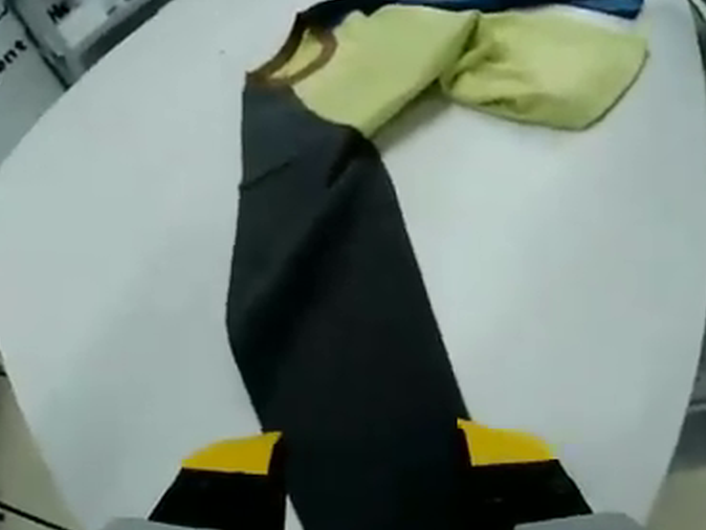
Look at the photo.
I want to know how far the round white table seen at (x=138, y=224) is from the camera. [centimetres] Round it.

Around 34 cm

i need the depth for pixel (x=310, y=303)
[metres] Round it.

Around 0.24 m

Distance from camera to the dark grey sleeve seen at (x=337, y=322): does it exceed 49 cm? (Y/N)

N

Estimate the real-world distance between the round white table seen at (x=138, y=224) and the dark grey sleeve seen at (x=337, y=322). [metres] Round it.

Around 0.23 m

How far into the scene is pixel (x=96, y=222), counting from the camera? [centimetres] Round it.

Around 37 cm

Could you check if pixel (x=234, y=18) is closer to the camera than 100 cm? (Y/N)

Y

